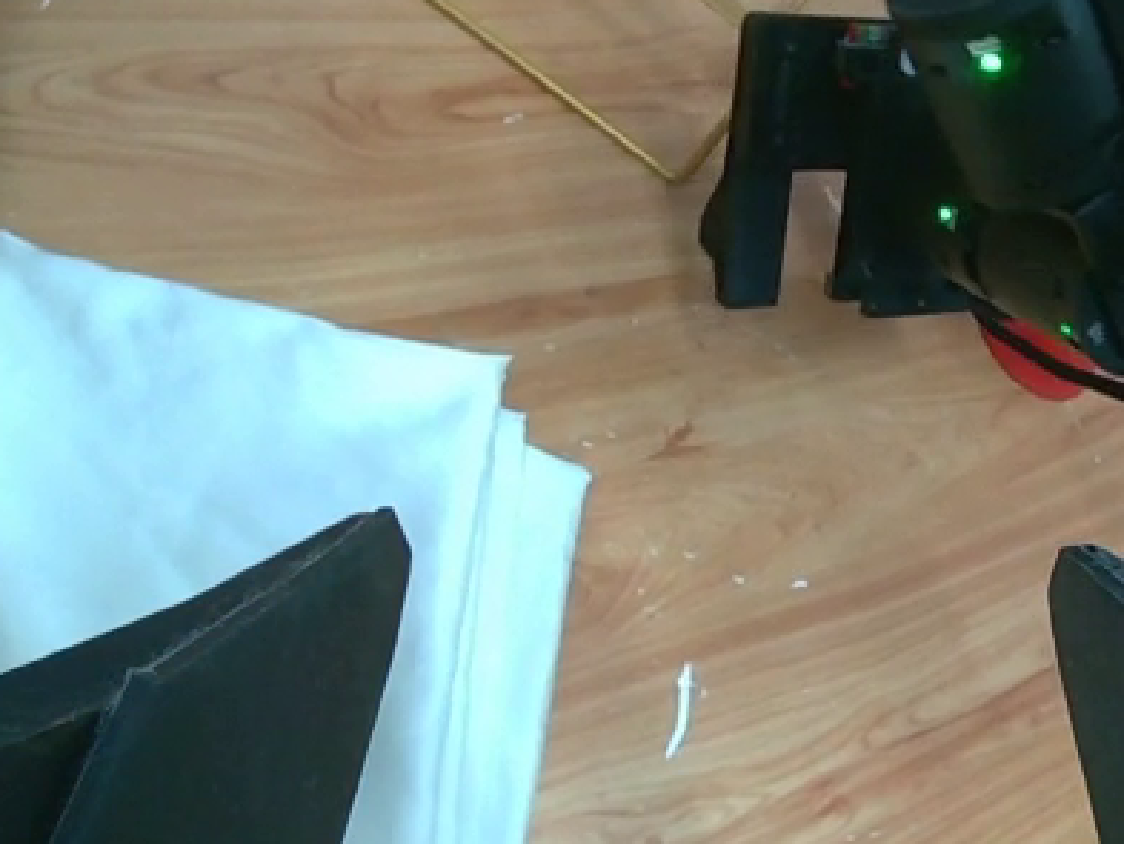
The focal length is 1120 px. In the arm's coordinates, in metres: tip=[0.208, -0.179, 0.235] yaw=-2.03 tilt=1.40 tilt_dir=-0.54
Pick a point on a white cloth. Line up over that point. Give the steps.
White cloth: at (87, 439)
Where the gripper would land: (401, 799)
Gap right in the picture ≈ -0.103 m
Gap up in the picture ≈ 0.089 m
Picture right, in the arm's axes = (cos(yaw), sin(yaw)) = (cos(-2.03), sin(-2.03)) = (-0.443, -0.896)
Picture up, in the arm's axes = (-sin(yaw), cos(yaw)) = (0.896, -0.443)
Move = gap right × picture right + gap up × picture up = -0.103 × (-0.443, -0.896) + 0.089 × (0.896, -0.443) = (0.125, 0.053) m
New position = tip + move = (0.208, -0.179) + (0.125, 0.053) = (0.333, -0.126) m
Length of the move = √(0.125² + 0.053²) = 0.136 m
Lined up already (within 0.02 m)? 0.136 ≥ 0.02, so no
